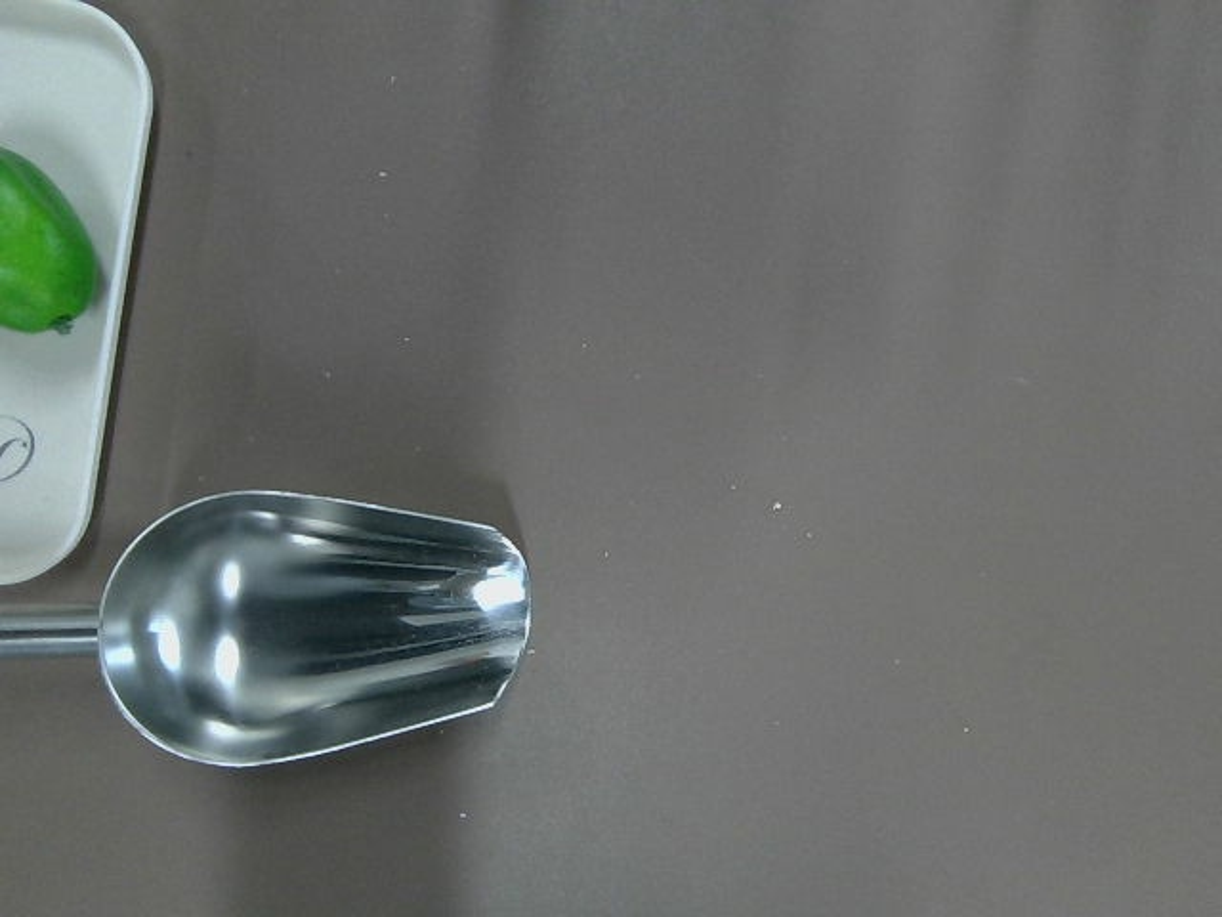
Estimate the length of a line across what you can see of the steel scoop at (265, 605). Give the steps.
Actual span: about 9.8 cm
Opposite edges: (265, 491), (265, 763)
Apparent span = 763 - 491 = 272 px
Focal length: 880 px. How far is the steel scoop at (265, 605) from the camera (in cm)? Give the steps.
Distance from the camera = focal length * actual span / apparent span = 880 * 9.8 / 272 = 31.7 cm
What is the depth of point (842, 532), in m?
0.356
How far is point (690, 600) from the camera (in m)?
0.355
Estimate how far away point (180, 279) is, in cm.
34.2
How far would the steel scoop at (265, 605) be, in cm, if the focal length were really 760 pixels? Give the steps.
Distance from the camera = focal length * actual span / apparent span = 760 * 9.8 / 272 = 27.4 cm
